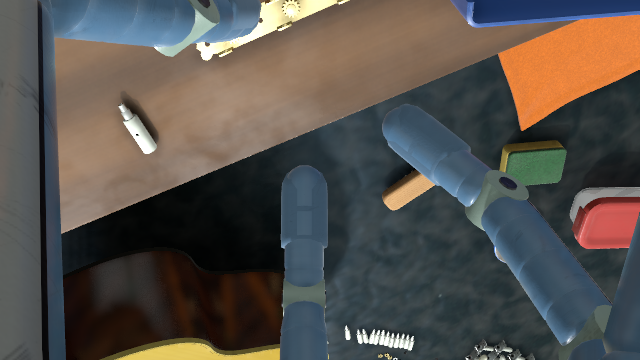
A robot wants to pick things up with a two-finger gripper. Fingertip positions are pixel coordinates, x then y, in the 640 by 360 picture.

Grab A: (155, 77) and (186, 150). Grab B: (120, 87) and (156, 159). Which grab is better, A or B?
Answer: B

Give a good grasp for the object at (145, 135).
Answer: [[115, 134], [159, 115]]

